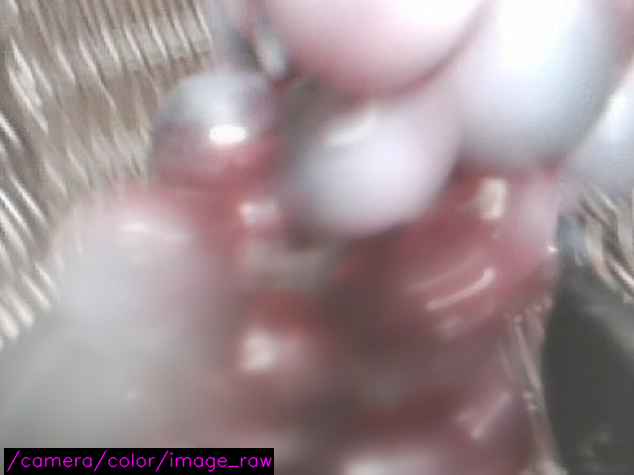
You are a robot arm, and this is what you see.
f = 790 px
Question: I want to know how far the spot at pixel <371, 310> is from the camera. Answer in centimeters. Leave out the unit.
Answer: 9.2

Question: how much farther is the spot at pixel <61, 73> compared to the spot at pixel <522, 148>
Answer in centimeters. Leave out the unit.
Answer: 14.9

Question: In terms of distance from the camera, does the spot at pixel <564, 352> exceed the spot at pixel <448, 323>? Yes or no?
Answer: yes

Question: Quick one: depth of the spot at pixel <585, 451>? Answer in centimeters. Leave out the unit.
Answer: 10.8

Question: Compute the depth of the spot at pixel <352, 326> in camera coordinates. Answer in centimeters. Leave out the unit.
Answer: 9.4

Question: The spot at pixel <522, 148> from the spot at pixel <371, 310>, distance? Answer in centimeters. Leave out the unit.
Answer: 2.5

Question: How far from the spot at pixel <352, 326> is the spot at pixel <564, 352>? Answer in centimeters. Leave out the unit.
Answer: 3.7

